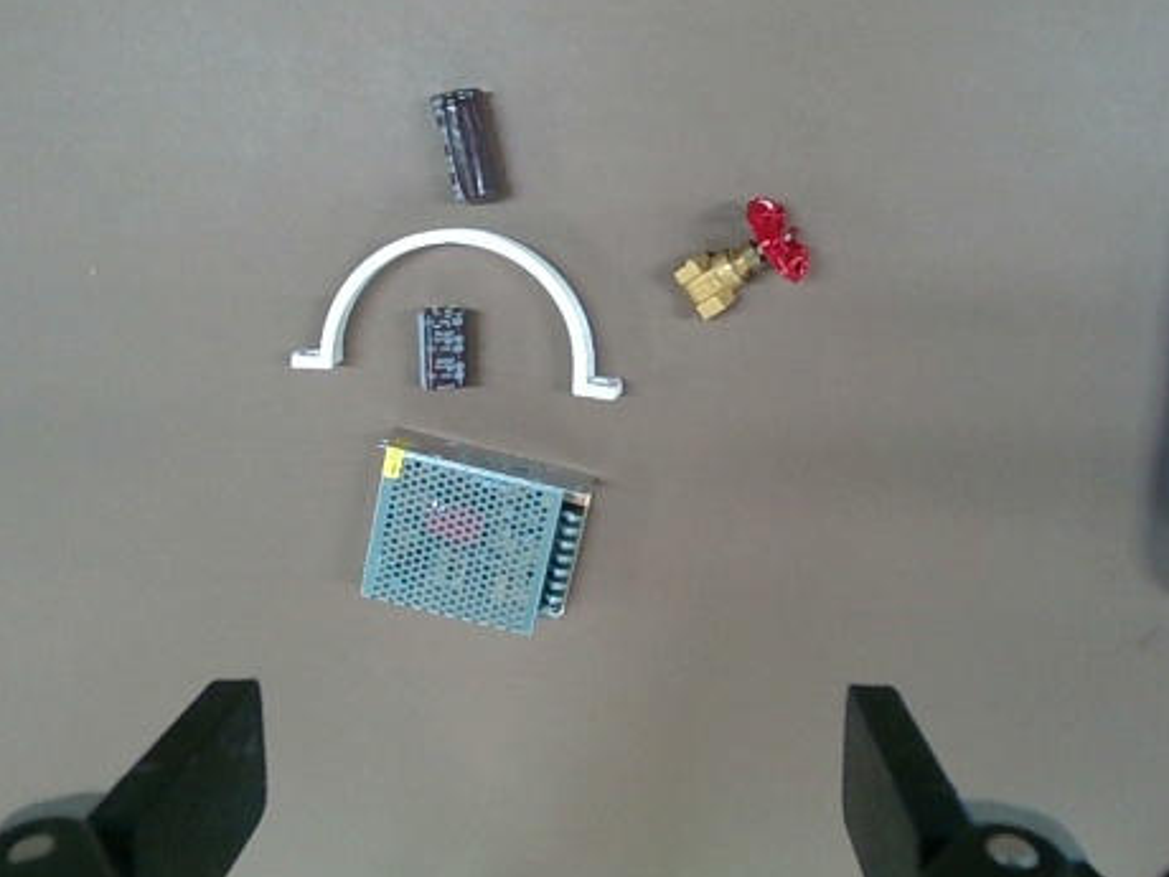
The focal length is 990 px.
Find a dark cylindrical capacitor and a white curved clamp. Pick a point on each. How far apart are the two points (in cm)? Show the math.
Dark cylindrical capacitor: pixel (463, 113), depth ~ 56.1 cm
White curved clamp: pixel (316, 357), depth ~ 59.0 cm
Difference across the image ~ 16.7 cm
Depth difference = 59.0 - 56.1 = 2.9 cm
Straight-line distance = sqrt(difference across the image**2 + depth difference**2) = sqrt(16.7**2 + 2.9**2) = 16.9 cm
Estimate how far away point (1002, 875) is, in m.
0.10
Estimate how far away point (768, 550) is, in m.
0.62
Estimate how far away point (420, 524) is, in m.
0.60
